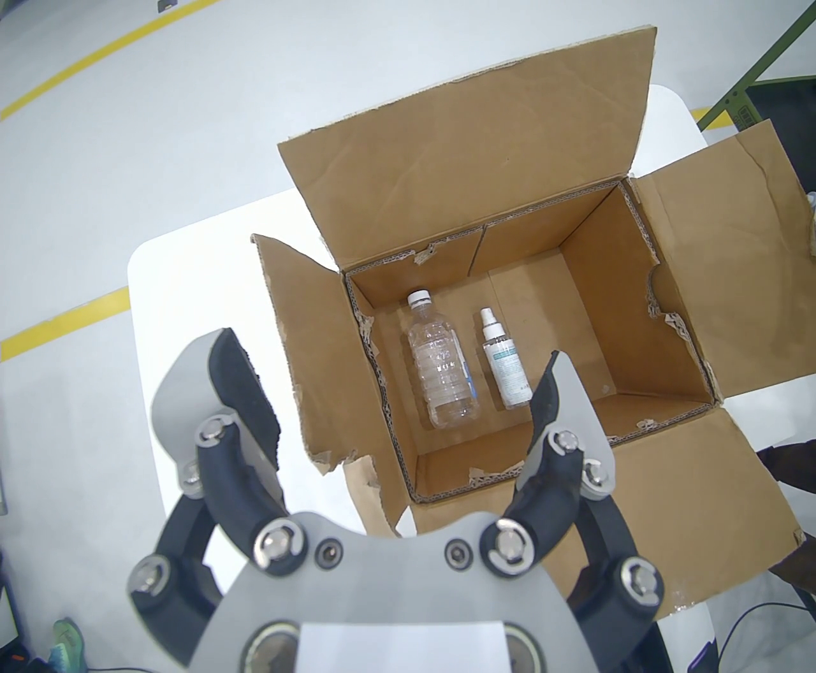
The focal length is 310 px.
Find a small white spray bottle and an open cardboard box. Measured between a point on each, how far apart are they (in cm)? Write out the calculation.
Small white spray bottle: at (503, 361), depth ≈ 39.6 cm
Open cardboard box: at (645, 267), depth ≈ 29.5 cm
Difference in the image plane ≈ 14.9 cm
Depth difference = 39.6 - 29.5 = 10.1 cm
Straight-line distance = √(difference in the image plane² + depth difference²) = √(14.9² + 10.1²) = 18.0 cm
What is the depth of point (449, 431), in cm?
42.5
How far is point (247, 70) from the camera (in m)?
1.26
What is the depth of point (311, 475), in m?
0.44
